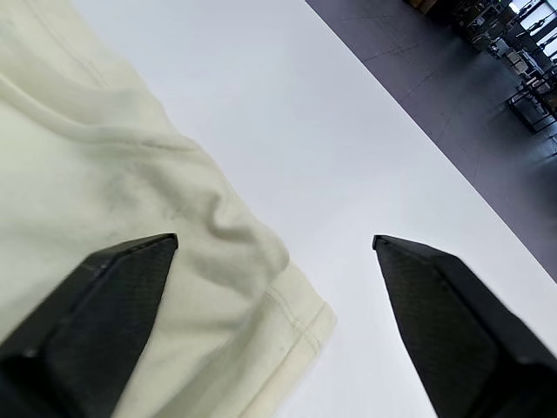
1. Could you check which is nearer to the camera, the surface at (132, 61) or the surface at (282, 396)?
Comparing how far the surface at (132, 61) and the surface at (282, 396) are from the camera, the nearer is the surface at (282, 396).
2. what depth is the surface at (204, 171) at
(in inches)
In this image, the depth of the surface at (204, 171) is roughly 5.3 in.
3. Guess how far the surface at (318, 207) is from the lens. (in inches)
The range from the camera to the surface at (318, 207) is 6.9 in.
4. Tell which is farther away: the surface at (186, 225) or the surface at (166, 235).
From the camera's viewpoint, the farther of the surface at (186, 225) and the surface at (166, 235) is the surface at (186, 225).
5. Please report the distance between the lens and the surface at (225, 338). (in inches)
From where the picture was taken, the surface at (225, 338) is about 4.1 in away.
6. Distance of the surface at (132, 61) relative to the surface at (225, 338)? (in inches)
The surface at (225, 338) and the surface at (132, 61) sit about 6.5 in from each other.
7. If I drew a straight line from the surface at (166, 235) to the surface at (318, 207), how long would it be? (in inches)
Taking depth into account, the surface at (166, 235) and the surface at (318, 207) are 4.2 in apart.
